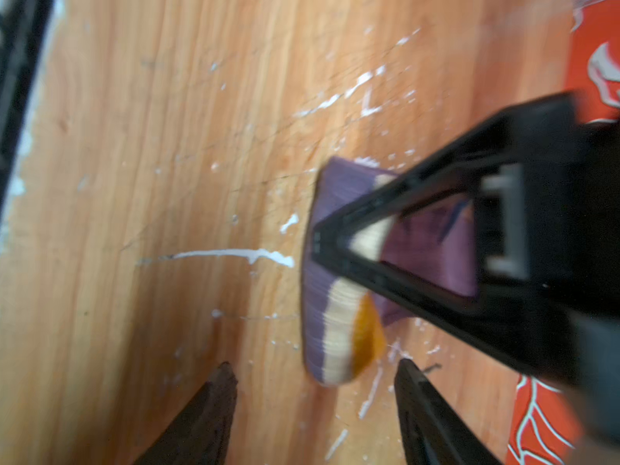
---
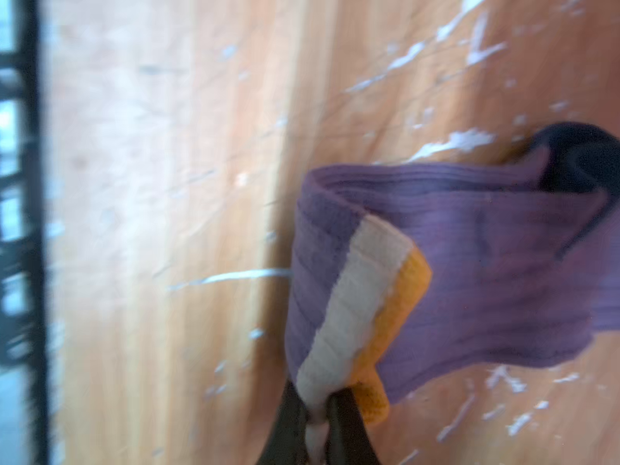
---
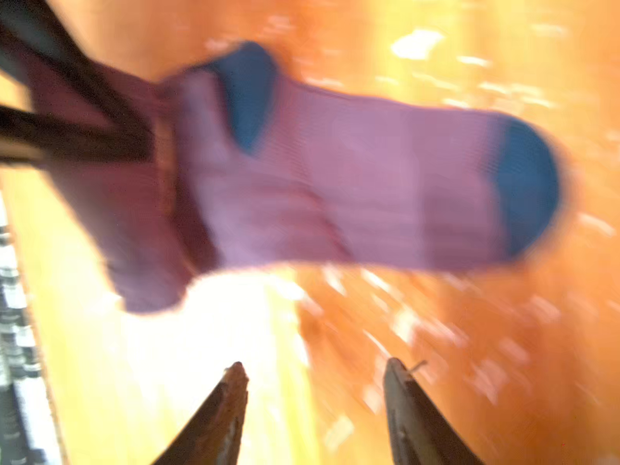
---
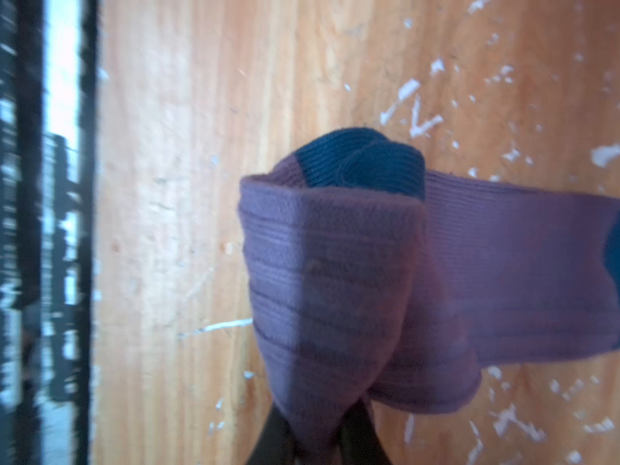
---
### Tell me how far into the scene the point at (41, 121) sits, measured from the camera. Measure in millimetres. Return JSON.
{"value_mm": 90}

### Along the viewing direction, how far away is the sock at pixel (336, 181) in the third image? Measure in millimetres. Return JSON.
{"value_mm": 135}

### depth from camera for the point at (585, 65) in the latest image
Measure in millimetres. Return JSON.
{"value_mm": 120}

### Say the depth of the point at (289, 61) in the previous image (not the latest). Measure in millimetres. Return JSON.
{"value_mm": 136}

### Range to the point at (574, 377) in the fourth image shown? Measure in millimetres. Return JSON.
{"value_mm": 145}

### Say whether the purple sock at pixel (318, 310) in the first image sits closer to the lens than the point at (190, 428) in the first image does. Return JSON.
{"value": false}

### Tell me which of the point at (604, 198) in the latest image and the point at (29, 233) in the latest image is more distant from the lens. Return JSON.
{"value": "point at (604, 198) in the latest image"}

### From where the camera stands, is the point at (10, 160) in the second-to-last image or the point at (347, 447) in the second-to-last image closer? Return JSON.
{"value": "point at (10, 160) in the second-to-last image"}

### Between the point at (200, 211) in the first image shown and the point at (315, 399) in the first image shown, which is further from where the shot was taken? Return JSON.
{"value": "point at (315, 399) in the first image shown"}

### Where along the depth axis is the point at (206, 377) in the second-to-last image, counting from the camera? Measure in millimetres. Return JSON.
{"value_mm": 145}

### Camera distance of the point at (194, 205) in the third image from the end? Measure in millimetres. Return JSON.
{"value_mm": 77}

